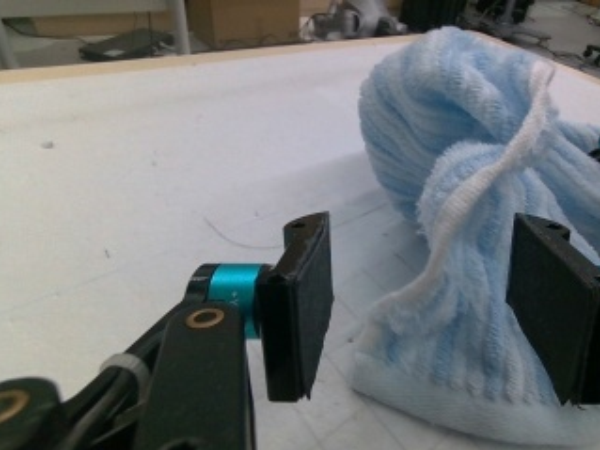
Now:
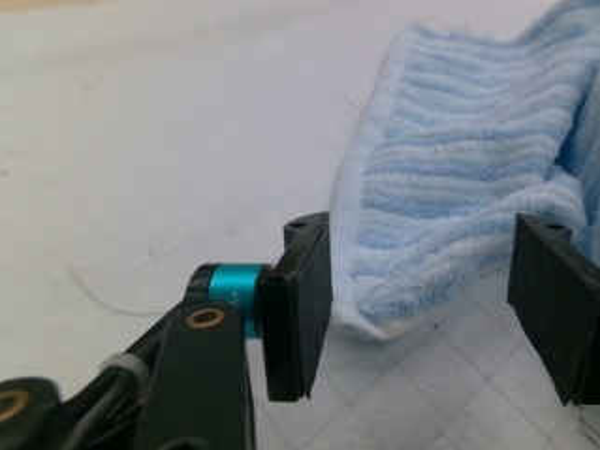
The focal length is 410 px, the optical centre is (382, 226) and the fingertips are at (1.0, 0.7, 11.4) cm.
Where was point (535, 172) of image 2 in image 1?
[528, 176]
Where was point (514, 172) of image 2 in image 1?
[515, 175]
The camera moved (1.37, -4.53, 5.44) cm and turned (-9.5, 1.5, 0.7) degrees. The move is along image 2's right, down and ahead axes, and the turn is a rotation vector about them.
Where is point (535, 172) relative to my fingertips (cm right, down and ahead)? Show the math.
Match in image 1: (528, 176)
Lens distortion: small
Corrected for the turn = (528, 176) rotated by (9.5, -1.5, -0.7) degrees = (520, 104)
Disparity in y = 104 - 172 = -68 px
Pixels from centre = 104 - 226 = -122 px
Depth = (focal length * move down - pixels from centre * move ahead) / disparity = (410 * (-4.53) - (-122) * 5.44) / (-68) = (-1857.3 - (-663.68)) / (-68) = -1193.62 / (-68) = 17.6 cm
Right of the camera = (x - centre x) * depth / focal length = (535 - 382) * 17.6 / 410 = 6.6 cm
Down from the camera = (y - centre y) * depth / focal length = (172 - 226) * 17.6 / 410 = -2.3 cm
From the fingertips = (right, down, depth) - fingertips = (6.6, -2.3, 17.6) - (1.0, 0.7, 11.4) = (5.6, -3.0, 6.2) cm
Between the fingers? no
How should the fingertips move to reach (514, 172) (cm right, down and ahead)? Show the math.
Match in image 1: (515, 175)
Lens distortion: small
Corrected for the turn = (515, 175) rotated by (9.5, -1.5, -0.7) degrees = (507, 103)
Disparity in y = 103 - 172 = -69 px
Pixels from centre = 103 - 226 = -123 px
Depth = (focal length * move down - pixels from centre * move ahead) / disparity = (410 * (-4.53) - (-123) * 5.44) / (-69) = (-1857.3 - (-669.12)) / (-69) = -1188.18 / (-69) = 17.2 cm
Right of the camera = (x - centre x) * depth / focal length = (514 - 382) * 17.2 / 410 = 5.5 cm
Down from the camera = (y - centre y) * depth / focal length = (172 - 226) * 17.2 / 410 = -2.3 cm
From the fingertips = (right, down, depth) - fingertips = (5.5, -2.3, 17.2) - (1.0, 0.7, 11.4) = (4.5, -3.0, 5.8) cm
Between the fingers? no
